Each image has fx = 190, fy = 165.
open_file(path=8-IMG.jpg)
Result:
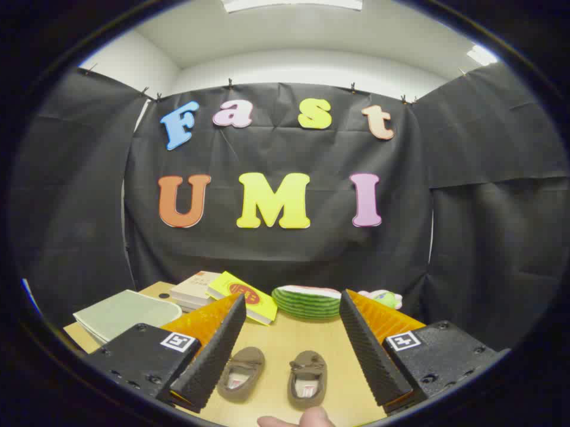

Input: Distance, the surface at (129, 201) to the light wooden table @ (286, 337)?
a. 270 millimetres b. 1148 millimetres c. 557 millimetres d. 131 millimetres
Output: b
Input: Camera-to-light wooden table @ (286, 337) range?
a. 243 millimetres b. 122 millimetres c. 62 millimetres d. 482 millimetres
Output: d
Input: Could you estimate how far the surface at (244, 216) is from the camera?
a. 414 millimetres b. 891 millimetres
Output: b
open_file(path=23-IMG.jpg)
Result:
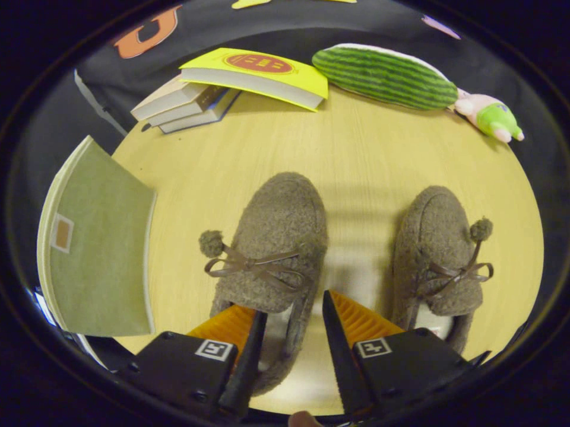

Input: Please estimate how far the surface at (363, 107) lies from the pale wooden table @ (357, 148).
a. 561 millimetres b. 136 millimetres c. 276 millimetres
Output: b
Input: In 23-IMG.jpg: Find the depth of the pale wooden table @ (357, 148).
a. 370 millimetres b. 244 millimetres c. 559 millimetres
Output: b
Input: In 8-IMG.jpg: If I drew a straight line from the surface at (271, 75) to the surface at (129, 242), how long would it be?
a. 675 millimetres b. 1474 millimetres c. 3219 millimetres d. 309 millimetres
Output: b
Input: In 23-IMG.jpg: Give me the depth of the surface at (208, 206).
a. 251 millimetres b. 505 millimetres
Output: a
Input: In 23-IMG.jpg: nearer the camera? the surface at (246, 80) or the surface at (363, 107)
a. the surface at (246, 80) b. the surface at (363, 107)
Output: a
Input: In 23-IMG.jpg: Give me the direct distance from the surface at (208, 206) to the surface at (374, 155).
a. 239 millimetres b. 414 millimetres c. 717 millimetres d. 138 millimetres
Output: a
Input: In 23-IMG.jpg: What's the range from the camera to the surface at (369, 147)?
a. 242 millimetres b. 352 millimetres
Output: a
